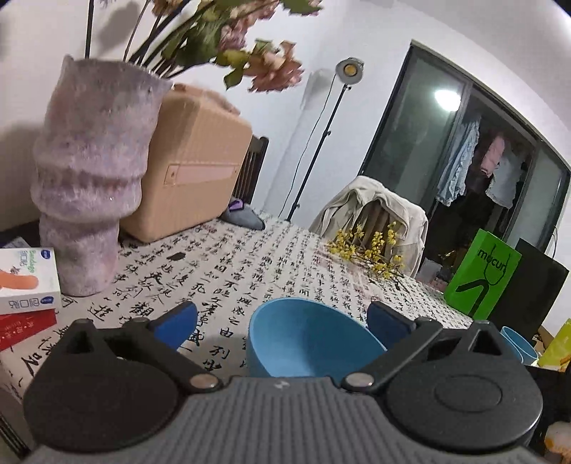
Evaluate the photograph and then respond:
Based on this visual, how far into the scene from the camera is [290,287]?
469 mm

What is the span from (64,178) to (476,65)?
2.869m

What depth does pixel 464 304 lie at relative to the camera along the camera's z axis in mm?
723

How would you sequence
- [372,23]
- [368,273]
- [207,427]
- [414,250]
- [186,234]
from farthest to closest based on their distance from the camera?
[372,23], [414,250], [368,273], [186,234], [207,427]

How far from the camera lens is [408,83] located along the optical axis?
1.863 metres

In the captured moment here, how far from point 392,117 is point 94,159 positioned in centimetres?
229.6

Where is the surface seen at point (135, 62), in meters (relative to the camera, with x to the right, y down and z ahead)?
(-0.127, -0.151, 0.167)

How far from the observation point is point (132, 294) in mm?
283

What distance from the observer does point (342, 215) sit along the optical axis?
1.402 metres

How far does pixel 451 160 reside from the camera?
2435 millimetres

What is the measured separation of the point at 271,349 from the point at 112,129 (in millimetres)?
266

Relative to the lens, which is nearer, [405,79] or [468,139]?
[405,79]

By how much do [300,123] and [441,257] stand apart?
3028 millimetres

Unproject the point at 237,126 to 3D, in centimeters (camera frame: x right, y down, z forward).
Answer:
(-8.9, -21.6, 48.2)

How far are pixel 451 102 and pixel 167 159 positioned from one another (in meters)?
2.517

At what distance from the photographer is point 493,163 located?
220.6cm

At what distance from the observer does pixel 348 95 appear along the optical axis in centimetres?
183.3

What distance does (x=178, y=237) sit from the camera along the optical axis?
462 mm

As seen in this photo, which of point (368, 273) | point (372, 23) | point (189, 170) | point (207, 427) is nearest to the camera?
point (207, 427)

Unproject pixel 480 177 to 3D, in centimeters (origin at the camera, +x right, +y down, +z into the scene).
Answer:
(236.6, -72.2, 249.2)

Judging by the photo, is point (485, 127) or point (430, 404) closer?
point (430, 404)

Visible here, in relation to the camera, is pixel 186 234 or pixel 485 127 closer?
pixel 186 234

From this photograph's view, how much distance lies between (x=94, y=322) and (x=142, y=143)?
189 mm
